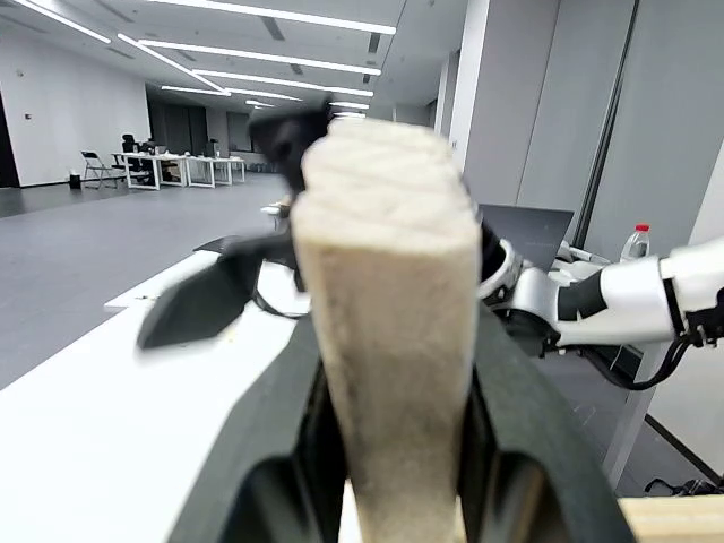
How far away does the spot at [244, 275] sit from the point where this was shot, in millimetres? It's roughly 170mm from the lens.
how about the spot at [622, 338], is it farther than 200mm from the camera Yes
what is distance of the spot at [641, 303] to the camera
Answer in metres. It's roughly 0.305m from the lens.
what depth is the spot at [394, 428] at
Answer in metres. Maybe 0.061m.
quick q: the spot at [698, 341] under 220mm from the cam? No
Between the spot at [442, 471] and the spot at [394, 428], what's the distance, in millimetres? About 15mm, straight-line.
